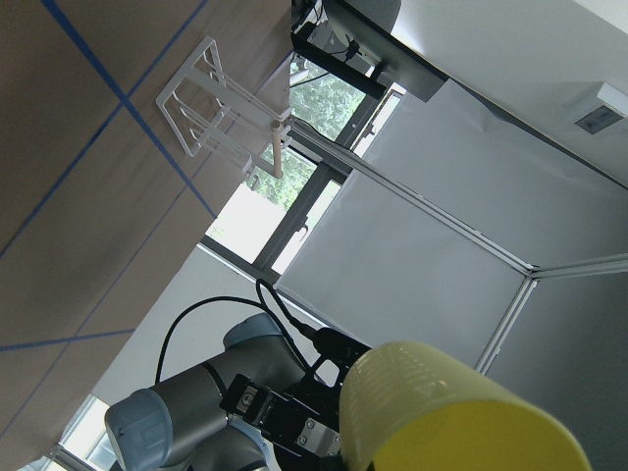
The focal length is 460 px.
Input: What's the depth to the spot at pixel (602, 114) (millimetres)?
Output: roughly 2401 millimetres
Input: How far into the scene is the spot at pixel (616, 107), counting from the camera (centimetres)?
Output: roughly 226.2 centimetres
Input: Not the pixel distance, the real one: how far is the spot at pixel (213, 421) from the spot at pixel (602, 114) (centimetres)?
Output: roughly 265.3 centimetres
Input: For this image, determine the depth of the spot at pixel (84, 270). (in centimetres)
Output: roughly 78.0 centimetres
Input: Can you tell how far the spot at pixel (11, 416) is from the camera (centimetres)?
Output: roughly 85.5 centimetres
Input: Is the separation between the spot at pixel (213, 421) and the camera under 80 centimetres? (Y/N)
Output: Y
